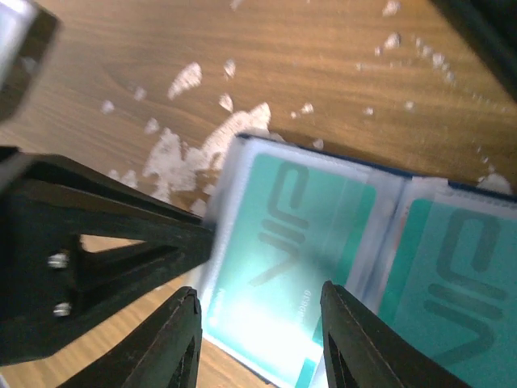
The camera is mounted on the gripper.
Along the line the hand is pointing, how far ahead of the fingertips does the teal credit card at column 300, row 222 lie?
4 cm
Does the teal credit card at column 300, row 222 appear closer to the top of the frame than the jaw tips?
yes
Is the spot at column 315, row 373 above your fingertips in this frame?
no
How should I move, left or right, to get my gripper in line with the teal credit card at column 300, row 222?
right
